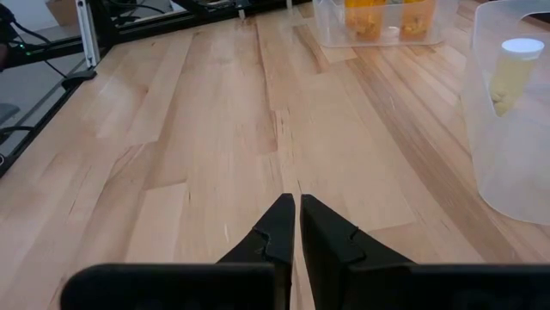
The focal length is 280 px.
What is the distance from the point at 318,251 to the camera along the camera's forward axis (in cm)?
7.8

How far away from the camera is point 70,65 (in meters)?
0.586

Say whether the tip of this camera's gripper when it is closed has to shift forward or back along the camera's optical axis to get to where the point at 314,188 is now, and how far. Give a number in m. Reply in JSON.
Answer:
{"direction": "forward", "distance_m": 0.134}

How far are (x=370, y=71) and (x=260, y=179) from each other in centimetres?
22.0

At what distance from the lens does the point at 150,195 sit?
10.63 inches

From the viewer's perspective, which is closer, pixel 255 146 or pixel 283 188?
pixel 283 188

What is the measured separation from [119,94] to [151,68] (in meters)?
0.085

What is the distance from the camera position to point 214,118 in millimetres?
348

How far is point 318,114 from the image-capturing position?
318mm

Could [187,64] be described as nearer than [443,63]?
No

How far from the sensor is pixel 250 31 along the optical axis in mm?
551

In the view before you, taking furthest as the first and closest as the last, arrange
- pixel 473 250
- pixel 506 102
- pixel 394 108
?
1. pixel 394 108
2. pixel 506 102
3. pixel 473 250

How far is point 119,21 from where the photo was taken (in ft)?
2.137

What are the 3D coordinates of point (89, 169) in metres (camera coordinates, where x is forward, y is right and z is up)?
(0.316, -0.211, -0.014)

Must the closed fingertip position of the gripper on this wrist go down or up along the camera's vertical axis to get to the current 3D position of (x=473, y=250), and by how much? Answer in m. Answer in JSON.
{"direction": "down", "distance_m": 0.044}

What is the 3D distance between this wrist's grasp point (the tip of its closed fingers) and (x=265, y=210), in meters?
0.130

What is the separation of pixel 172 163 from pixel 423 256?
0.246m

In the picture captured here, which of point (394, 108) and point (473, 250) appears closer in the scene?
point (473, 250)

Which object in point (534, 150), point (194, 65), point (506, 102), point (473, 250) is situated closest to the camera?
point (534, 150)

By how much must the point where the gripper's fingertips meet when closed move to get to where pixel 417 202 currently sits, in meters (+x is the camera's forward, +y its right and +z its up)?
(0.107, 0.100, -0.017)

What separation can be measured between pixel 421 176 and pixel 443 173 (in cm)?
1.8

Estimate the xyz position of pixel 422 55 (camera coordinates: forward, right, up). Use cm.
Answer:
(37.2, 19.8, 13.6)

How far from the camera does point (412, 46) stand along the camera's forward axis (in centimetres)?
39.6

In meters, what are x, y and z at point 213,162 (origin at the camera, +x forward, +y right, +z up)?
(0.289, -0.064, -0.006)

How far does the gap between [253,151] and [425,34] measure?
0.977 ft

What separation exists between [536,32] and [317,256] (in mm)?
480

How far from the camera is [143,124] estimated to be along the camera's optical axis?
0.366 meters
